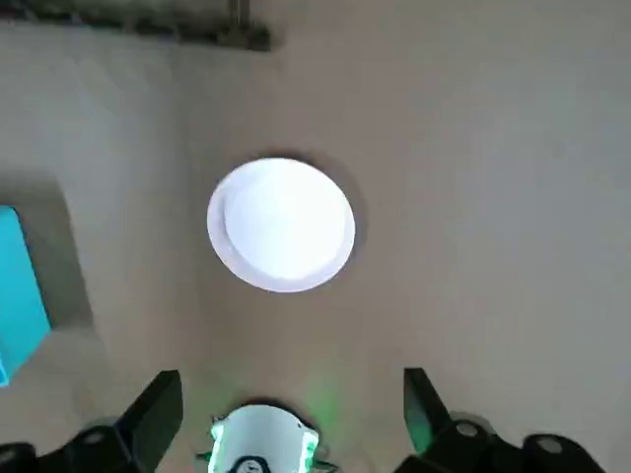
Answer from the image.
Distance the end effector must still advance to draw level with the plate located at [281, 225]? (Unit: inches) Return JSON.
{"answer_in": 13.3}

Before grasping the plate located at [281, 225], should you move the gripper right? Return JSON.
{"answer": false}

